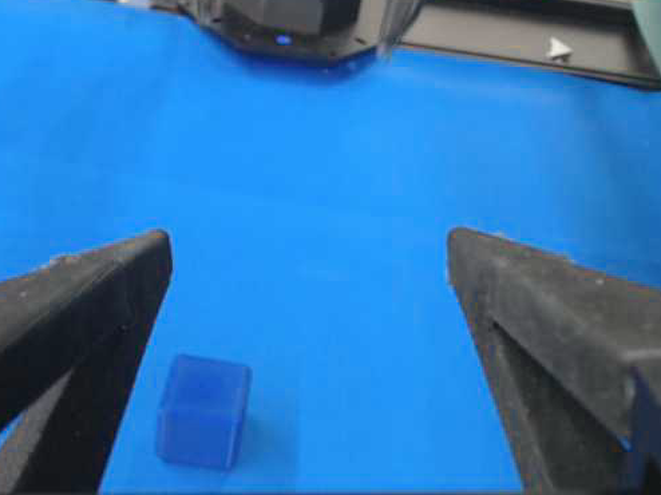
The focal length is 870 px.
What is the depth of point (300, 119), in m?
0.669
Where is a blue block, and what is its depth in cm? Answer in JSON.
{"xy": [204, 403], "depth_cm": 40.0}
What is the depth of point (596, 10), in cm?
87.1
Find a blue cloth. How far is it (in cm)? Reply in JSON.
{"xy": [70, 125], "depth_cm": 61.6}
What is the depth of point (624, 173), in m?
0.677
